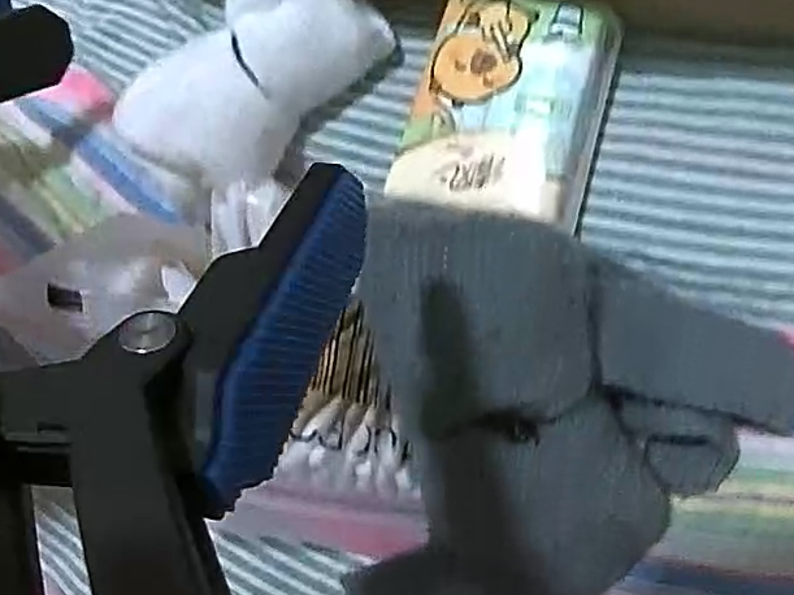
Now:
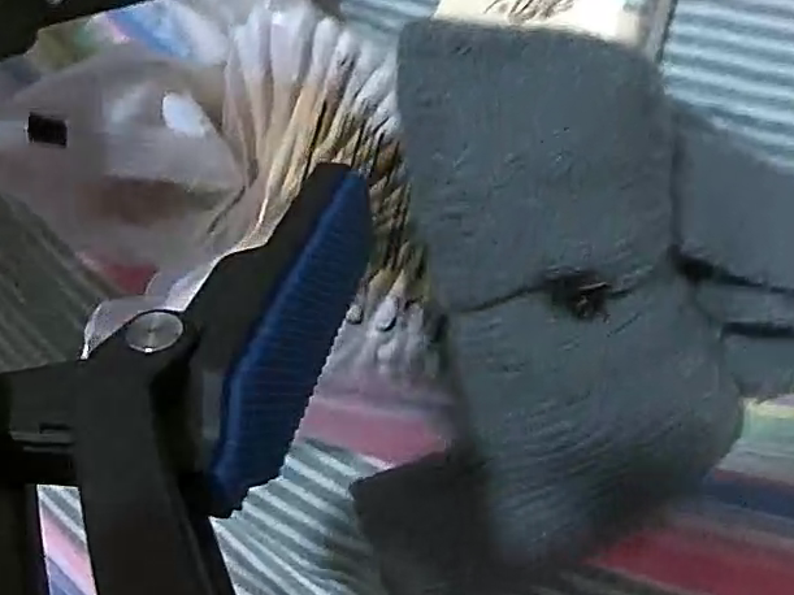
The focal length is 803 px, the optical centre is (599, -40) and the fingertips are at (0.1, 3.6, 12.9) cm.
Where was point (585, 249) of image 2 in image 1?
[520, 386]
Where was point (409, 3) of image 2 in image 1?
[363, 162]
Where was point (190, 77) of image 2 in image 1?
[183, 250]
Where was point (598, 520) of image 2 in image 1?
out of view
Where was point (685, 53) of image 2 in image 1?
[605, 206]
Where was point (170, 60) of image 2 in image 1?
[167, 236]
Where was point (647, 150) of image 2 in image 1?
[567, 305]
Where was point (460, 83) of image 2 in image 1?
[413, 243]
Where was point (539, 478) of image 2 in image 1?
[498, 567]
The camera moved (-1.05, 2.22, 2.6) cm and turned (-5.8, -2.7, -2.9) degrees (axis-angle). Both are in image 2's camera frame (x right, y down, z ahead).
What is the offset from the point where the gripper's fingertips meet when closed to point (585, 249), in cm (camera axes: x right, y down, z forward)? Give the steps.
Same point in image 1: (520, 386)
Lens distortion: too large to triangulate
Depth by eye ≈ 12.5 cm
Right of the camera ≈ -0.2 cm
Down from the camera ≈ 4.7 cm
Offset = (right, down, depth) - fingertips = (-0.2, 4.7, 12.5) - (0.1, 3.6, 12.9) = (-0.3, 1.1, -0.4) cm
Would the fingertips close on that exact spot? yes
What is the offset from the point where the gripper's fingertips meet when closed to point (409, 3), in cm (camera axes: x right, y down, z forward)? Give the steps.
Same point in image 1: (363, 162)
Lens distortion: too large to triangulate
Depth by eye ≈ 20.5 cm
Right of the camera = (x - centre x) * depth / focal length = (409 - 599) * 20.5 / 803 = -4.9 cm
Down from the camera = (y - centre y) * depth / focal length = (3 - (-40)) * 20.5 / 803 = 1.1 cm
Offset = (right, down, depth) - fingertips = (-4.9, 1.1, 20.5) - (0.1, 3.6, 12.9) = (-5.0, -2.5, 7.6) cm
Would the fingertips close on that exact spot? no
